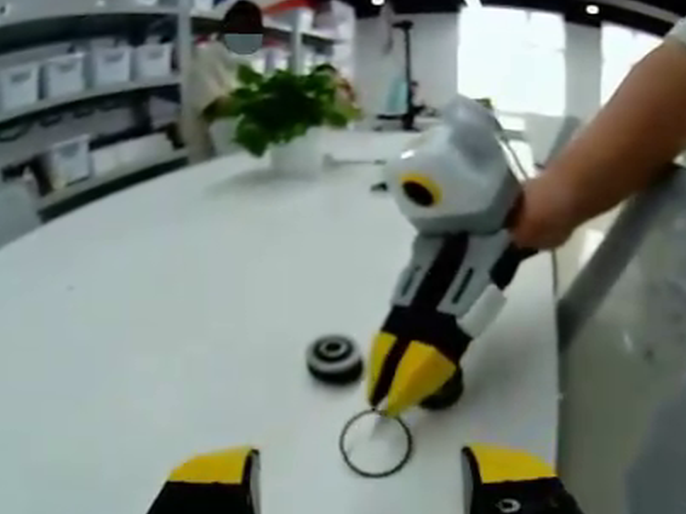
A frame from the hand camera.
[request] Which one's nearer, pixel (588, 38) or the wheel near (334, 358)? Use a full sentence.
[reply] In this photo, of pixel (588, 38) and the wheel near (334, 358), the one closer to the camera is the wheel near (334, 358).
[request] Which one's nearer, pixel (463, 11) or pixel (152, 5)? Use a full sentence.
[reply] In this photo, of pixel (463, 11) and pixel (152, 5), the one closer to the camera is pixel (152, 5).
[request] Which one's nearer, pixel (542, 428) or pixel (509, 290)? Use a full sentence.
[reply] In this photo, of pixel (542, 428) and pixel (509, 290), the one closer to the camera is pixel (542, 428).
[request] Roughly how far is pixel (542, 428) from pixel (509, 290) in the actual scene? In metres, please. Use a full sentence.
[reply] The estimated distance from pixel (509, 290) to pixel (542, 428) is 0.19m.
[request] Camera distance of pixel (463, 77)? In metres, please. Use a full sentence.
[reply] Pixel (463, 77) appears at a camera distance of 4.45m.
